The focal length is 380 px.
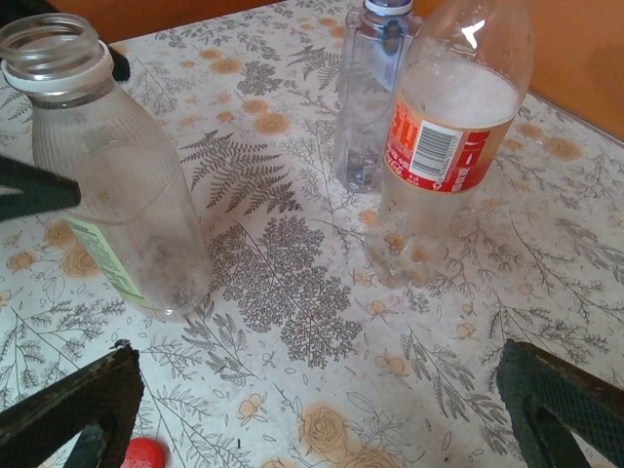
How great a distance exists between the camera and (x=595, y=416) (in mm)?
64

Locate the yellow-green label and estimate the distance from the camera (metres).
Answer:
[109,260], 0.220 metres

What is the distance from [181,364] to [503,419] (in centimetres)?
22.3

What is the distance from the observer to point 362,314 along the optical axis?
29.5cm

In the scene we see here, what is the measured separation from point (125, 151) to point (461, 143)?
163mm

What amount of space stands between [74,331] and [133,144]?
0.18 meters

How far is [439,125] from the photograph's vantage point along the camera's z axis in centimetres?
18.2

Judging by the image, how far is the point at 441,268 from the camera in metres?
0.32

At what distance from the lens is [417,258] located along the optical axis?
279 mm

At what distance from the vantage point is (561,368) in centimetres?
7.4

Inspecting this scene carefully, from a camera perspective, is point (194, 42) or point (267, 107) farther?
point (194, 42)

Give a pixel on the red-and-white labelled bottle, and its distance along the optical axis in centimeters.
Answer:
(448, 136), 18.4 centimeters

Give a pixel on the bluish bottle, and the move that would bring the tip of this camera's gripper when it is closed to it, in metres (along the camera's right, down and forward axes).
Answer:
(370,97), offset (0.042, -0.139, 0.196)

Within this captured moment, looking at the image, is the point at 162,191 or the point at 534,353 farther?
the point at 162,191

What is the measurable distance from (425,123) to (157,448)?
24.6 cm

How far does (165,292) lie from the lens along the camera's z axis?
0.26 meters

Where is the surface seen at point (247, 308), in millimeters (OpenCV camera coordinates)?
(-52, 55, 297)

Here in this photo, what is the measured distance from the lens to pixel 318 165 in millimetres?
399

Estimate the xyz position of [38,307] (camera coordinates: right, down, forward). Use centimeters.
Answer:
(-21.5, 5.5, 29.4)

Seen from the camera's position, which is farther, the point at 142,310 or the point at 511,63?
the point at 142,310

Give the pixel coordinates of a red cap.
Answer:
[144,453]
